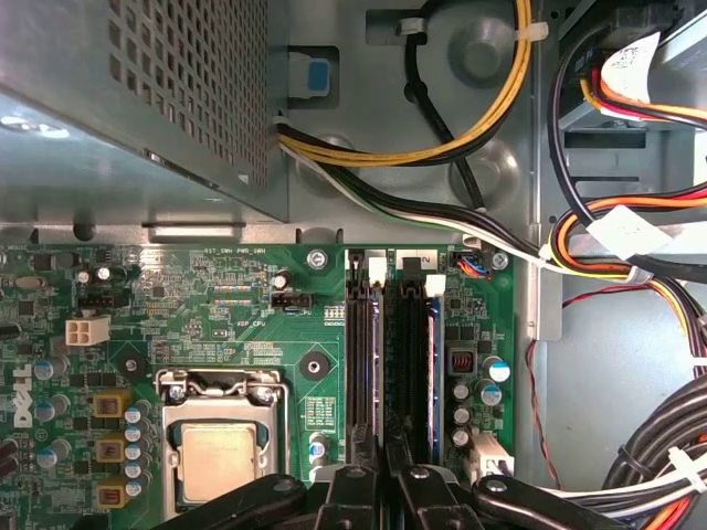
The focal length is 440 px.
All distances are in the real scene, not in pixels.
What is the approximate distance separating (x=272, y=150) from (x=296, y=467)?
0.407 ft

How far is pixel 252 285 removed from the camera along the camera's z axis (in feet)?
0.580

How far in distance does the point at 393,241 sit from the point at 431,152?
0.152 feet

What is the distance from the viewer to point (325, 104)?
0.608ft

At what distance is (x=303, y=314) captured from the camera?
0.579ft

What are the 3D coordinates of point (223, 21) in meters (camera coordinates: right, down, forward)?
(-0.029, -0.057, 0.099)

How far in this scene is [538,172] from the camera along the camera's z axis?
7.07 inches

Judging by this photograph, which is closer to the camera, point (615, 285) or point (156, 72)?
point (156, 72)

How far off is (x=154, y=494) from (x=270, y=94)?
163mm

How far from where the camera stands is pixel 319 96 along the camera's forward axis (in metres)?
0.185

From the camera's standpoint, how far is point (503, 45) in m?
0.182

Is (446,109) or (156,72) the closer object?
(156,72)

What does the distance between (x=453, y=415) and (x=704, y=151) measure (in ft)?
0.491

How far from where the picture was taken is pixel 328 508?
84mm

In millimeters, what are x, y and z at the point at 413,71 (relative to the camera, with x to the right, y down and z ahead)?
(26, -83, 181)

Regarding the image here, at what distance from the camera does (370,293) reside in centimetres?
16.1

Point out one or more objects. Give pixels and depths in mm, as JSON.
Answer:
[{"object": "slot rails", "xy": [362, 364], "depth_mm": 155}]

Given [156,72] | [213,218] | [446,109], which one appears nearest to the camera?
[156,72]
